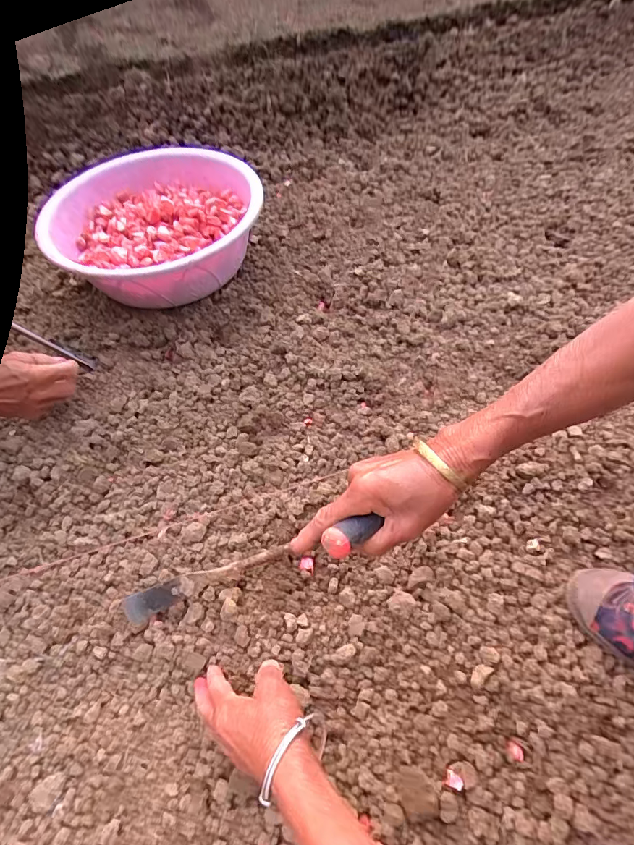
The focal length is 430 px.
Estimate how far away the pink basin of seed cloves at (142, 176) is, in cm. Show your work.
Endpoints: (34, 228), (252, 228)
Actual size ≈ 39.2 cm
Size in the image = 252 - 34 = 218 px
Distance from the camera = focal length * actual size / size in the image = 430 * 39.2 / 218 = 77.3 cm
